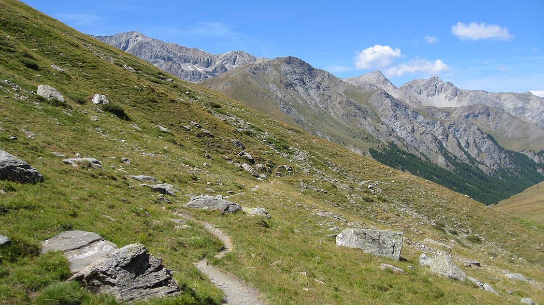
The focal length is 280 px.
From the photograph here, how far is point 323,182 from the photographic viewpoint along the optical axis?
1761 inches

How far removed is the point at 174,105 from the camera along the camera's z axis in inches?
1972

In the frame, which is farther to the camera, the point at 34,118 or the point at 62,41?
the point at 62,41

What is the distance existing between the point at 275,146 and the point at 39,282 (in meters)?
47.4

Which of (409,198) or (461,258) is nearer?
(461,258)

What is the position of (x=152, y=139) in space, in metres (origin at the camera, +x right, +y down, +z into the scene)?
(-15.06, -1.63, 34.56)

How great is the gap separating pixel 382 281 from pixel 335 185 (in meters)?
30.1

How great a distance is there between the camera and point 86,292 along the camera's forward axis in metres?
8.45

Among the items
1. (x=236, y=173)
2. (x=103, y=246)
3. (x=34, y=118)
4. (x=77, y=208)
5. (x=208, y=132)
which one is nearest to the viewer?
(x=103, y=246)

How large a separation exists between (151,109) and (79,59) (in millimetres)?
18036

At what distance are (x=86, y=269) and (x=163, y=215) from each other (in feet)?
27.7

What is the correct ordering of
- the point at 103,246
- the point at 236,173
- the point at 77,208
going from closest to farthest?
1. the point at 103,246
2. the point at 77,208
3. the point at 236,173

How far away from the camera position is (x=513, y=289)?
20422 mm

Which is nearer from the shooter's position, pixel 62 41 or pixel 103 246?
pixel 103 246

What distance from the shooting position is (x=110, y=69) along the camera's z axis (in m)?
51.9

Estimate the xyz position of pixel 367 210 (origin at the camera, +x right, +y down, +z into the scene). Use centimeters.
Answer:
(1367, 834, 3956)

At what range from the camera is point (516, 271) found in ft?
91.6

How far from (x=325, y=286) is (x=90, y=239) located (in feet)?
35.0

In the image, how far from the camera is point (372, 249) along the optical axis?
65.5ft

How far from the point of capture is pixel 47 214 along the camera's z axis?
479 inches

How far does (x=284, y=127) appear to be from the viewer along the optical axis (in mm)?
78250

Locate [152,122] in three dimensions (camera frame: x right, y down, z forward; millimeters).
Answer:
(-17941, -4515, 41344)

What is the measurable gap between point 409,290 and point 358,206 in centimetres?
2547
